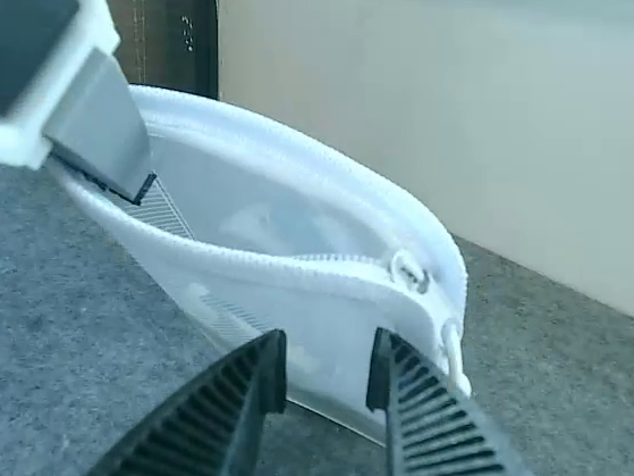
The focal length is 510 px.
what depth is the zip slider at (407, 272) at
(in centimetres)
13.8 centimeters

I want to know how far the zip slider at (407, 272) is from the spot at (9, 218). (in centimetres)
41.7 centimeters

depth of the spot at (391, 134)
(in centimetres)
51.8 centimeters

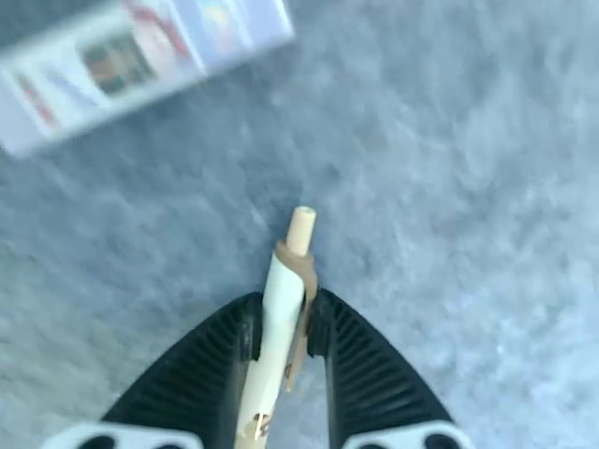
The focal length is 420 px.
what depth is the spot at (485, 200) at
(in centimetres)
10.3 centimeters

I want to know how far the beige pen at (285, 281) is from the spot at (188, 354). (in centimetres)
2.8 centimeters

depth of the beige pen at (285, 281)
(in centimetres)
10.6 centimeters

